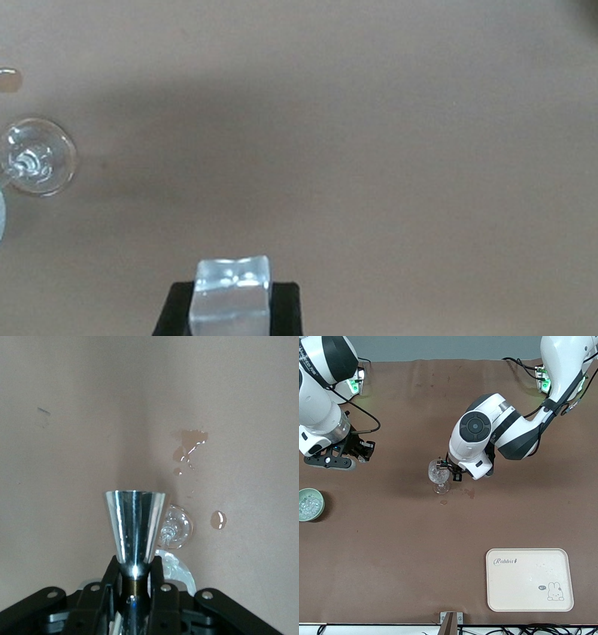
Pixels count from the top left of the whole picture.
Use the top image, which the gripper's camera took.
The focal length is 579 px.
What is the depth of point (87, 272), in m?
0.51
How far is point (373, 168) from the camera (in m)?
0.47
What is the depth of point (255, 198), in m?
0.48
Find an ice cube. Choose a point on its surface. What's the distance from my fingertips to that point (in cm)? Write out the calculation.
Where the fingertips would meet: pixel (234, 314), depth ≈ 16.4 cm
Ice cube: pixel (233, 317), depth ≈ 13.8 cm
Forward = object depth − fingertip depth = 13.8 − 16.4 = -2.6 cm
Right of the fingertips ≈ 0.2 cm
Down from the fingertips ≈ -0.9 cm
Straight-line distance = √(forward² + right² + down²) = √((-2.6)² + 0.2² + (-0.9)²) = 2.8 cm
